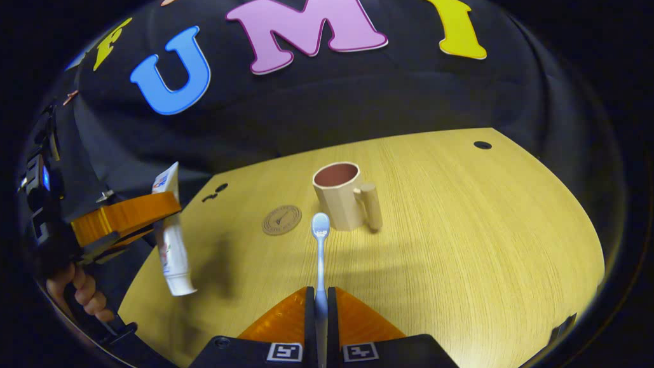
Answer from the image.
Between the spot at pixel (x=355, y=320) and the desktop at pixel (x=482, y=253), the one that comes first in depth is the spot at pixel (x=355, y=320).
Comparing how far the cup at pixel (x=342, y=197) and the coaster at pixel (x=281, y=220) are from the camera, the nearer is the cup.
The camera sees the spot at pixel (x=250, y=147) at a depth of 65 centimetres.
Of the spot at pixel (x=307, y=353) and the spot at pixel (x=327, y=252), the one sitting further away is the spot at pixel (x=327, y=252).
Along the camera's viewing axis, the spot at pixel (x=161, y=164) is 60 centimetres out.
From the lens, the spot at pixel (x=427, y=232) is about 28 centimetres away.
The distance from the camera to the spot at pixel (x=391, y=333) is 7 centimetres.
